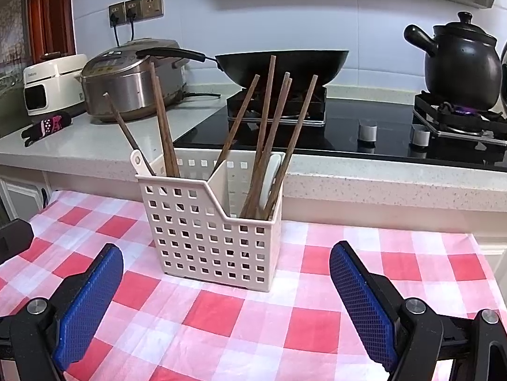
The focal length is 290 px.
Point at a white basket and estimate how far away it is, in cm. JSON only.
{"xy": [202, 241], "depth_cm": 30.9}
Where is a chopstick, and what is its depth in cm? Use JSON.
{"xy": [228, 145], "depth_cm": 33.3}
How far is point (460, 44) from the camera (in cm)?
41.3
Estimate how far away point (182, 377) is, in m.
0.221
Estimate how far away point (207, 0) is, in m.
0.868
